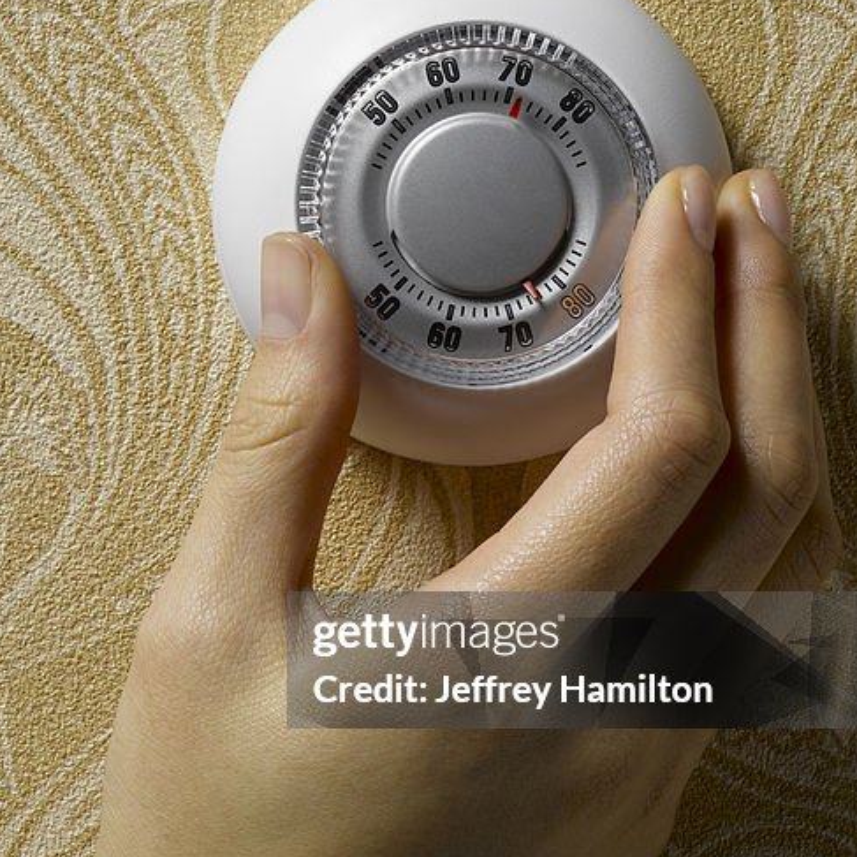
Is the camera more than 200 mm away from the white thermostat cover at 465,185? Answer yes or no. Yes.
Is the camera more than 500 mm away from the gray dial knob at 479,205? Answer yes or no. No.
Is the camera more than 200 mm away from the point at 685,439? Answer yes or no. Yes.
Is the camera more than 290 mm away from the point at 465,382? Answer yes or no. Yes.
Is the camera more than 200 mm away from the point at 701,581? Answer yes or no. Yes.
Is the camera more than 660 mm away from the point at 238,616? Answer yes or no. No.
